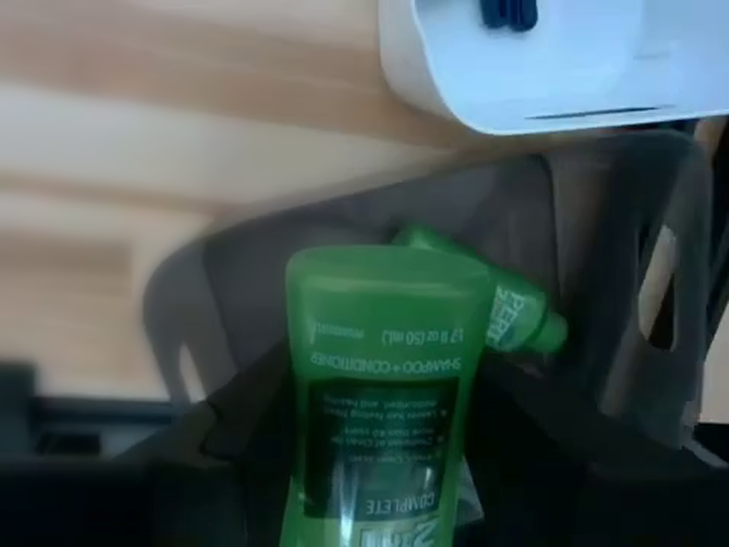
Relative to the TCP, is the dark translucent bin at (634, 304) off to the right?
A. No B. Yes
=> B.
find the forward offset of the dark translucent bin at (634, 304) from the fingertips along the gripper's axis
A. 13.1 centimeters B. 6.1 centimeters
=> A.
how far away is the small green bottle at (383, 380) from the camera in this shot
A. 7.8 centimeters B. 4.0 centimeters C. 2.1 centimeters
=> A.
